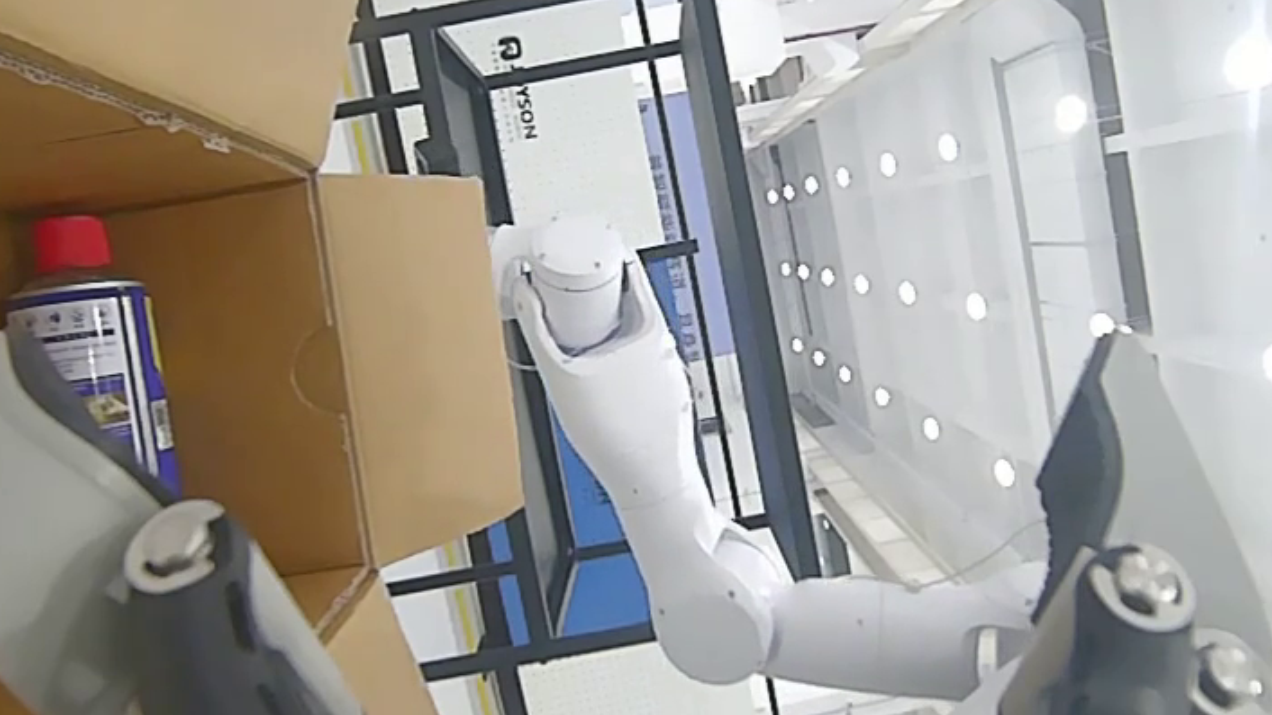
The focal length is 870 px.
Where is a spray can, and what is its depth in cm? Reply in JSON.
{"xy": [94, 323], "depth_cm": 41.7}
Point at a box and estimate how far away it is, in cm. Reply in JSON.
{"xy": [101, 6], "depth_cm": 26.7}
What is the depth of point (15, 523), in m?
0.087
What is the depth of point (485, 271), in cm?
59.2
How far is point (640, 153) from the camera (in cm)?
329.5
